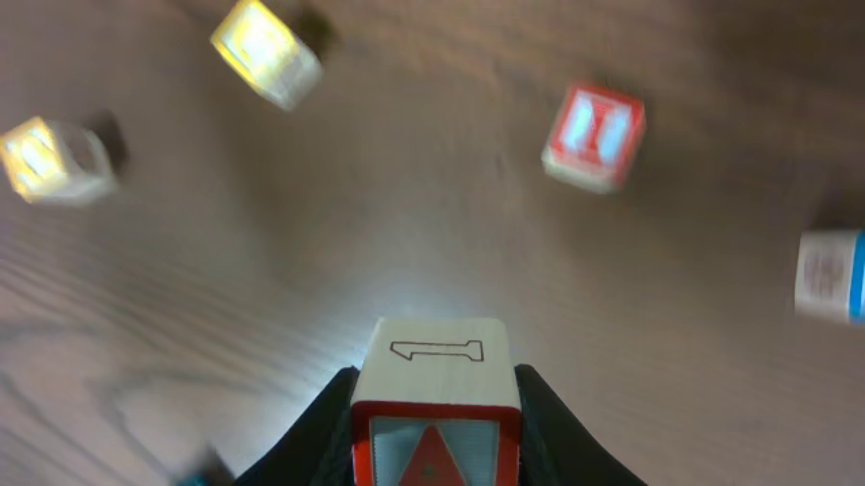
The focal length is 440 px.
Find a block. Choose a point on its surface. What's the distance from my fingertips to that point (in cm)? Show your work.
Where the fingertips would meet: pixel (427, 402), depth ≈ 9.5 cm
Block: pixel (437, 413), depth ≈ 7.0 cm
Forward = object depth − fingertip depth = 7.0 − 9.5 = -2.5 cm
Right of the fingertips ≈ 0.2 cm
Down from the fingertips ≈ -0.7 cm
Distance = √(forward² + right² + down²) = √((-2.5)² + 0.2² + (-0.7)²) = 2.6 cm
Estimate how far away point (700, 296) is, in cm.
19.7
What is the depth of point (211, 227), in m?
0.234
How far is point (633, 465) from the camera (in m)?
0.202
